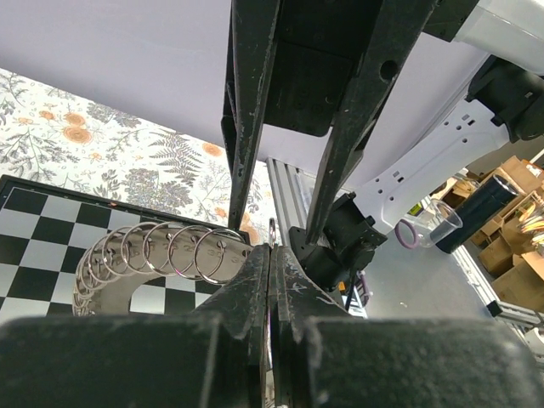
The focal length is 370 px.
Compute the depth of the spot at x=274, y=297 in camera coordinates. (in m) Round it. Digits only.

0.09

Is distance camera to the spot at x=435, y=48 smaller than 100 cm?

Yes

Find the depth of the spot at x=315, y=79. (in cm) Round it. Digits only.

18

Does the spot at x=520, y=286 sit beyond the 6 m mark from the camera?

No

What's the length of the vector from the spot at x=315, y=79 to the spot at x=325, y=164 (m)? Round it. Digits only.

0.05

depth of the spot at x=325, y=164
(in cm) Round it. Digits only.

16

